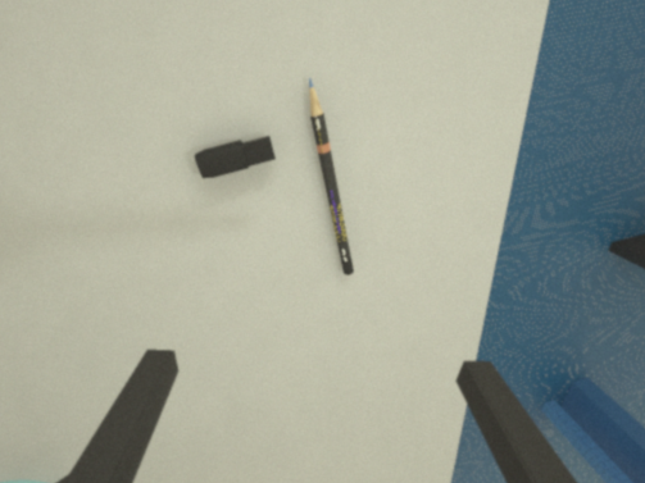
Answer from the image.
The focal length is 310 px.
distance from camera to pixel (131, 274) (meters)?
0.215 m

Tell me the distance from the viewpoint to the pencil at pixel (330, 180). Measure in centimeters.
20.9 cm

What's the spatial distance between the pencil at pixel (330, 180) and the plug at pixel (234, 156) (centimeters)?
6.4 cm

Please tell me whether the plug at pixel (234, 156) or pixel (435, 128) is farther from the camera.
pixel (435, 128)

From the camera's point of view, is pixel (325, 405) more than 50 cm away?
no

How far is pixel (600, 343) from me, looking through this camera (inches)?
71.0 in

